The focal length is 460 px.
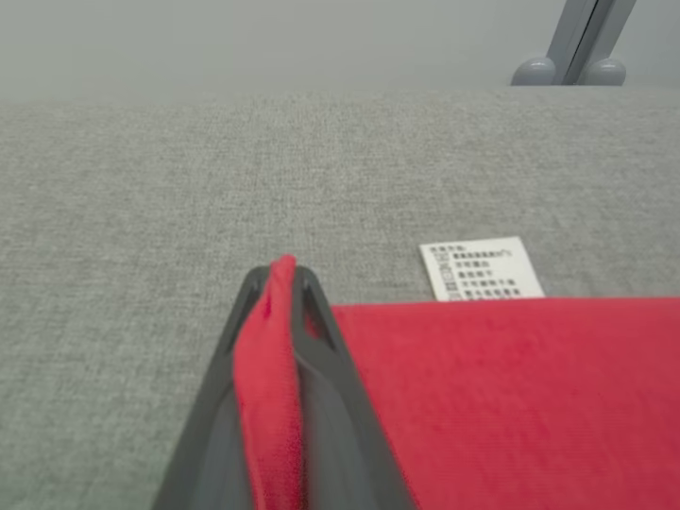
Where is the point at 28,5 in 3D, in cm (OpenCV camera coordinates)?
(-31.0, -25.1, 41.9)

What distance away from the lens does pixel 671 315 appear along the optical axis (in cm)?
11.1

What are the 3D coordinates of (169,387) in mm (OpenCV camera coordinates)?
(-37, 29, 96)

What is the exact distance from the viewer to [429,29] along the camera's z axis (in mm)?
448

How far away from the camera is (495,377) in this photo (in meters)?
0.098

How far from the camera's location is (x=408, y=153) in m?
0.160

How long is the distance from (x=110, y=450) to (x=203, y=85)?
18.44 inches

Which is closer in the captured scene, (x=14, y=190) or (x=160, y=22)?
(x=14, y=190)

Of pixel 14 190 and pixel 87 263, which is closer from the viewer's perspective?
pixel 87 263

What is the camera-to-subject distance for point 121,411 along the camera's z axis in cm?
9.2

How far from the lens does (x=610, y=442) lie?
3.52 inches

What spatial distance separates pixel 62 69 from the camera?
47.0cm

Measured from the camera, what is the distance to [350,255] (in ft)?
0.410

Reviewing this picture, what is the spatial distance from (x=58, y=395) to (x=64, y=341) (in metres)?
0.014

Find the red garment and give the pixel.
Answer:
[270,378]

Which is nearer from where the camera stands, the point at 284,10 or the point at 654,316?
the point at 654,316

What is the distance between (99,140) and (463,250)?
0.136 meters

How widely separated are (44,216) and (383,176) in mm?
107
